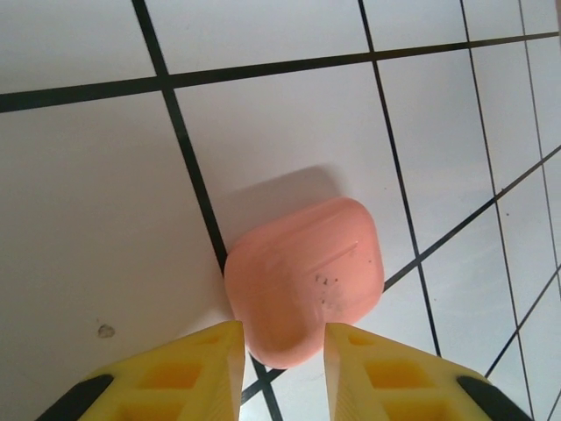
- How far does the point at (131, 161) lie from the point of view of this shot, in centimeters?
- 9 centimeters.
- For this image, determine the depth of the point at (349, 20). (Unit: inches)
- 6 inches.
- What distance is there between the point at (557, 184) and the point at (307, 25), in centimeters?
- 31 centimeters.
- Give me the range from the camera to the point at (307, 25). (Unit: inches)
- 5 inches.
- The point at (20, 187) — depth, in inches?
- 3 inches.
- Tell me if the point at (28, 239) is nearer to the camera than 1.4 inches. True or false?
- False.
